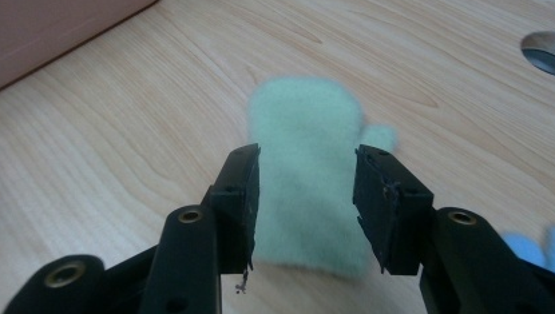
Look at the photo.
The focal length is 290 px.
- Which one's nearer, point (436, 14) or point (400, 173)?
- Point (400, 173) is nearer the lens.
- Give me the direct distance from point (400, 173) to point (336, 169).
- approx 6.9cm
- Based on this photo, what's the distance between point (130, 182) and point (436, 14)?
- They're about 27.0cm apart.
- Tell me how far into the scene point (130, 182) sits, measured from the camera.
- Its depth is about 17.6cm.
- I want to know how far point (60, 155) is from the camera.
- The camera is 18.7cm from point (60, 155).
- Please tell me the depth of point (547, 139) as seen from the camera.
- Roughly 17.9cm.
